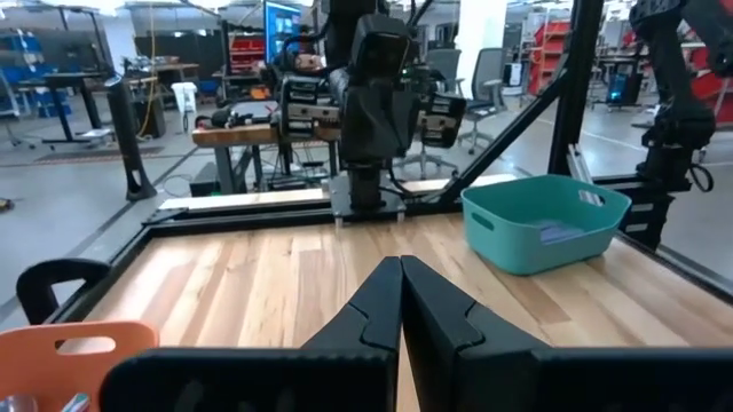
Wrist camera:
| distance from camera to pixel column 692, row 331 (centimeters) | 37.4 |
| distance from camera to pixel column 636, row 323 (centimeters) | 38.8 |
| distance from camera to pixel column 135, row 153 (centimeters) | 312.8 |
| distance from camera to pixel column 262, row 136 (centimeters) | 158.2 |
